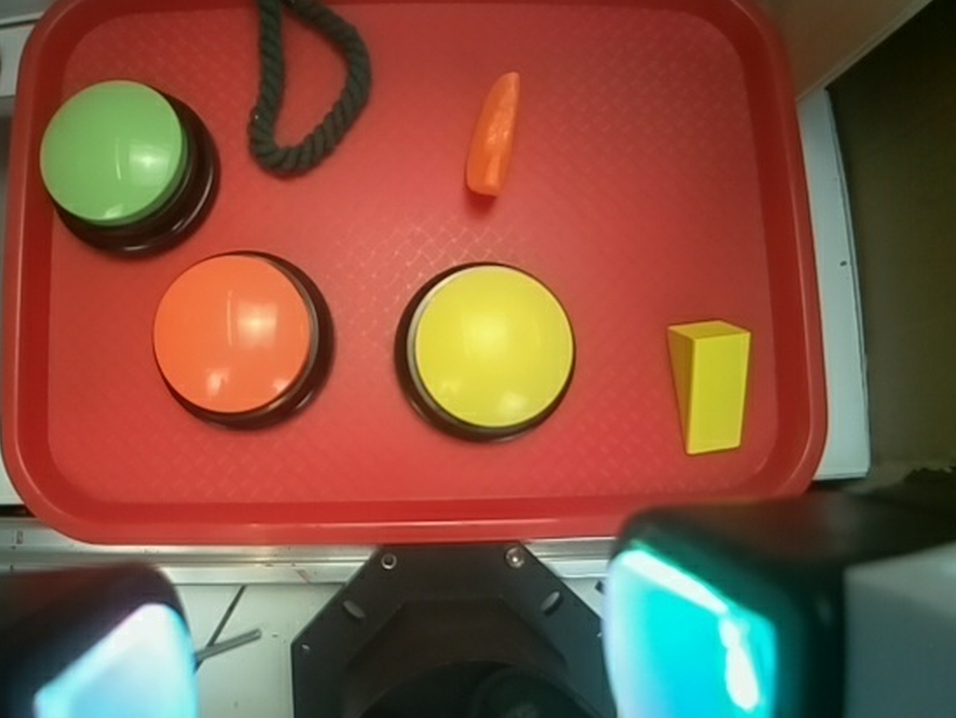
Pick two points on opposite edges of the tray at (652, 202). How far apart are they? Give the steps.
Actual span ≈ 42.4 cm
Opposite edges: (6, 255), (812, 255)
Apparent span = 812 - 6 = 806 px
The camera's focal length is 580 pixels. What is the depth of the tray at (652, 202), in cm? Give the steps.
Depth = focal length * actual span / apparent span = 580 * 42.4 / 806 = 30.5 cm
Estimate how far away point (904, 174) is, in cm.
27.7
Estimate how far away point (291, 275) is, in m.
0.266
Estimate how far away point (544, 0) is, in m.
0.309
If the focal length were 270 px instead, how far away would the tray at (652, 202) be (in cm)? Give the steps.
Depth = focal length * actual span / apparent span = 270 * 42.4 / 806 = 14.2 cm
